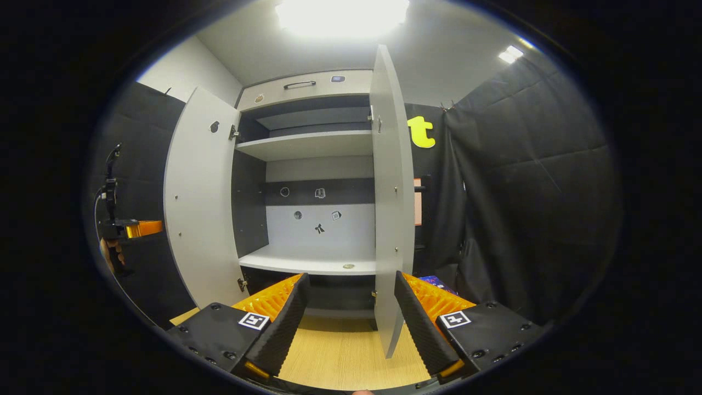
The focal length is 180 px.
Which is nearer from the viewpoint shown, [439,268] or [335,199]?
[335,199]

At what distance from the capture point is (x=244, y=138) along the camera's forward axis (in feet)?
1.584

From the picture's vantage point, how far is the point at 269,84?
0.411 meters

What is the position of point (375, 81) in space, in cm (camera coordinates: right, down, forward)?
(5.3, -31.4, 31.4)

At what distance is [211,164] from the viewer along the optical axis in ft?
1.258

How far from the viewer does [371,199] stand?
725 millimetres

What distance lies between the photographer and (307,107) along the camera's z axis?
0.489 meters

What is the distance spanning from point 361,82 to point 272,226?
71.0 cm

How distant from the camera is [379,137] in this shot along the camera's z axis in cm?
33.4

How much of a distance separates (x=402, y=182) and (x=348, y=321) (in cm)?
64.0

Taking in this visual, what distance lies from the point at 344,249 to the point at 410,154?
566mm

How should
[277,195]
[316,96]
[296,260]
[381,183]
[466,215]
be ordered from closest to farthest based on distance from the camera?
[381,183] → [316,96] → [296,260] → [277,195] → [466,215]

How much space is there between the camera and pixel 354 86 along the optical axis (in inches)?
16.61

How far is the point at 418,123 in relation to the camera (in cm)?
99.0

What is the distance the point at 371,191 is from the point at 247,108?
1.940 ft

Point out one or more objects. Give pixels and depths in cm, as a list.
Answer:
- shoe cabinet [313,219]: 71.5 cm

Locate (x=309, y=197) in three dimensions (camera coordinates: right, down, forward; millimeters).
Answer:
(-178, -21, 710)

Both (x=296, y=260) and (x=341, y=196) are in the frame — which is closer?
(x=296, y=260)
